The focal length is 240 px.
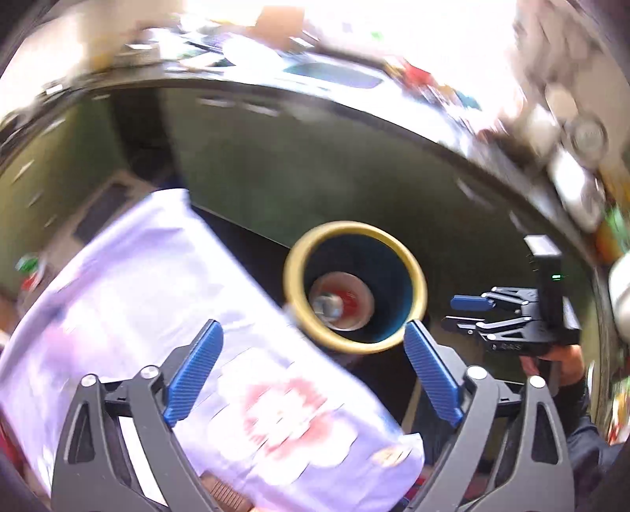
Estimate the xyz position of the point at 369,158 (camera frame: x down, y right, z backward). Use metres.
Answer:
(-0.258, 0.146, -0.575)

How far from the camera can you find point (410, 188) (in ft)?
1.930

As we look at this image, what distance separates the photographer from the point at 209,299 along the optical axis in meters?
0.284

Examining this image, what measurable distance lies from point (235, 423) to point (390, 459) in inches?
7.38

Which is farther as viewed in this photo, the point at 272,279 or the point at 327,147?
the point at 272,279

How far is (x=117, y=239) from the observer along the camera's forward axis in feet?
0.944

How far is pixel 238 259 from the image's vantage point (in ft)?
3.447

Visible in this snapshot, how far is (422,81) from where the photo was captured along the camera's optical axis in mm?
647

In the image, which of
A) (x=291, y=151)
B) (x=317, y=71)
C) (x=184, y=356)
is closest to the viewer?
(x=184, y=356)

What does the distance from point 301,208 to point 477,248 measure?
60.6 cm

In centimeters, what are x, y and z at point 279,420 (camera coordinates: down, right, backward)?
(17.8, -3.6, -22.2)

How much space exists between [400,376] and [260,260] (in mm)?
788

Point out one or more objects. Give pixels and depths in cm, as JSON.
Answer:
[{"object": "yellow-rimmed bin", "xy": [417, 272], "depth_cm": 40.3}]

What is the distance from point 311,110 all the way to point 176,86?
53.3 cm

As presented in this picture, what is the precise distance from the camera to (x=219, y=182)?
93.8 centimetres

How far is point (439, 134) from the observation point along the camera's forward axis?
0.476 metres

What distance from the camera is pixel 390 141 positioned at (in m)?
0.513

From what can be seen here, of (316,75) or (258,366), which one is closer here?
(258,366)
